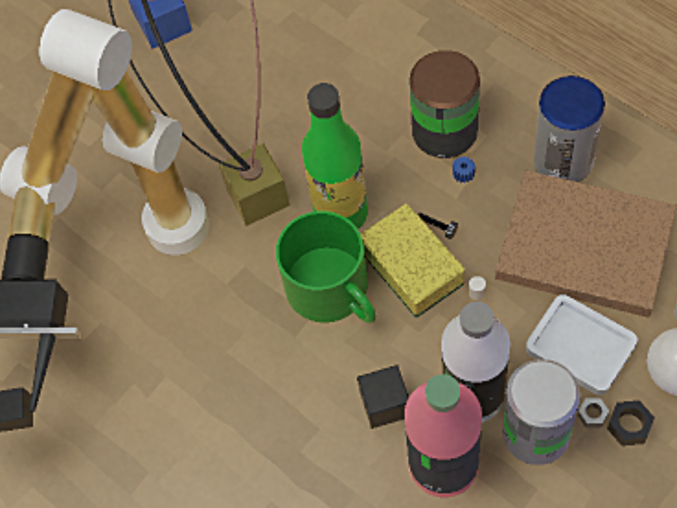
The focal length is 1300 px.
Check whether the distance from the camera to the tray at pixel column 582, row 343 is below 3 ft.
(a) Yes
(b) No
b
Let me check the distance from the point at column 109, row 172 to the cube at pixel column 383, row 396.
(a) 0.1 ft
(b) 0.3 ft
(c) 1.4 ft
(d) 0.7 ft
c
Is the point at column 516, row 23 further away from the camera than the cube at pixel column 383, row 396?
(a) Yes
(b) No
a
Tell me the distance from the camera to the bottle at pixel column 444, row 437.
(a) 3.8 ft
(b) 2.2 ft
a
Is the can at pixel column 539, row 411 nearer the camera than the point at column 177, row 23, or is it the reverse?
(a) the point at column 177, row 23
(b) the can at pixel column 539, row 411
b
